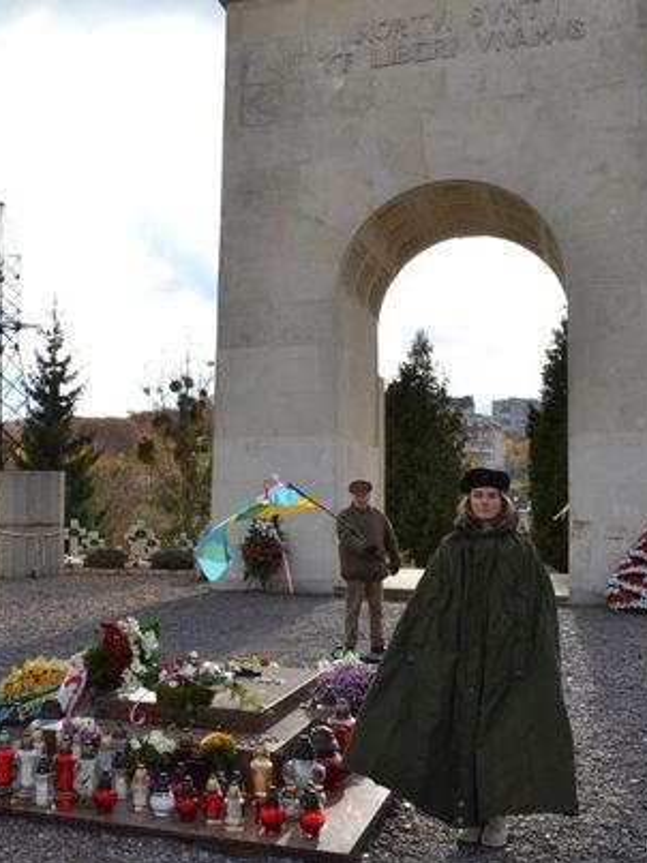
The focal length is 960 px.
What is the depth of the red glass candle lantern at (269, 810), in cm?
462.1
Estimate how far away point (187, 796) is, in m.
4.809
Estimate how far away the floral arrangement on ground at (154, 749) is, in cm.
528.9
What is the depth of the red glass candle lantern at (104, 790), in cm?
493.4
